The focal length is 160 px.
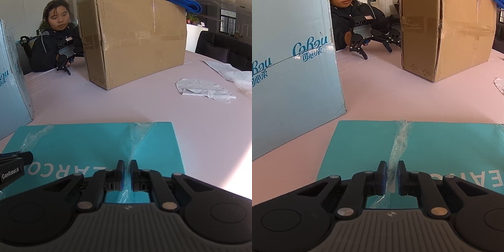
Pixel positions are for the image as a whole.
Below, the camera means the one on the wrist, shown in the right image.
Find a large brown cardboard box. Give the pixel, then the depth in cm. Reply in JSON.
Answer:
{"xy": [445, 30], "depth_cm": 27.6}

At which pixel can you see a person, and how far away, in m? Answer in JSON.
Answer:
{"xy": [350, 13], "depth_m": 0.704}

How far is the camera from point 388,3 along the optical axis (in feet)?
9.824

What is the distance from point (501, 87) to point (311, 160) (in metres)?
0.496

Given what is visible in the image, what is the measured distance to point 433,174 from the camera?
15.5 cm

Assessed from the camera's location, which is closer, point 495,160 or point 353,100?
point 495,160

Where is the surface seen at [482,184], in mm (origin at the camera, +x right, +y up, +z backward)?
(110, -63, -134)

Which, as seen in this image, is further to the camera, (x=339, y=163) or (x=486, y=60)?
(x=486, y=60)

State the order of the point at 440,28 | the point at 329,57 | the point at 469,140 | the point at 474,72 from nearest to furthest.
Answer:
the point at 469,140, the point at 329,57, the point at 440,28, the point at 474,72

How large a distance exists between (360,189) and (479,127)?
198mm

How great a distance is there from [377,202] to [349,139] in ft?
0.308

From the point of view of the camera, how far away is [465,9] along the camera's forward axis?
0.887ft

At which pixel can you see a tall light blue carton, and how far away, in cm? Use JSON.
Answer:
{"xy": [275, 75], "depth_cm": 18.0}

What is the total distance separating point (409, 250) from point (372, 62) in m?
0.525

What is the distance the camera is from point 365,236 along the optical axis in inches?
1.82

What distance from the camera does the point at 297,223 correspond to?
0.160 ft

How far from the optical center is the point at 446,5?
234 mm

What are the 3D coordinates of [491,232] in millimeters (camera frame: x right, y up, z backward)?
(41, -39, -37)

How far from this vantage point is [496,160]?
15.3cm

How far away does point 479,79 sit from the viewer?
0.379 m

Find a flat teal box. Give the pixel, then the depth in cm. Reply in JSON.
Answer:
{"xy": [445, 151], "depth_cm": 17.4}
